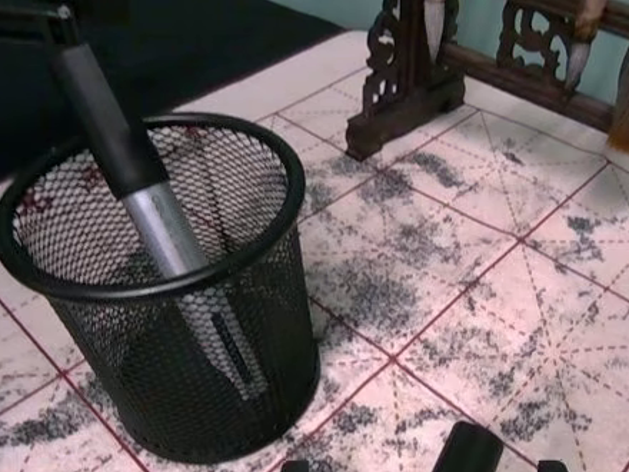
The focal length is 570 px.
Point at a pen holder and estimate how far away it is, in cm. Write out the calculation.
Pixel: (160, 339)
Edges: (84, 354), (303, 190)
Apparent size = √((303 − 84)² + (354 − 190)²) = 274 px
True size ≈ 8.1 cm
Depth = focal length × true size / apparent size = 570 × 8.1 / 274 = 16.9 cm
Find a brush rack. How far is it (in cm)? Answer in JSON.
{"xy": [408, 89], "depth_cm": 34.7}
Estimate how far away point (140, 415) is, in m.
0.191
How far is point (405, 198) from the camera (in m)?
0.322
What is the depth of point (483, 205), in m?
0.318
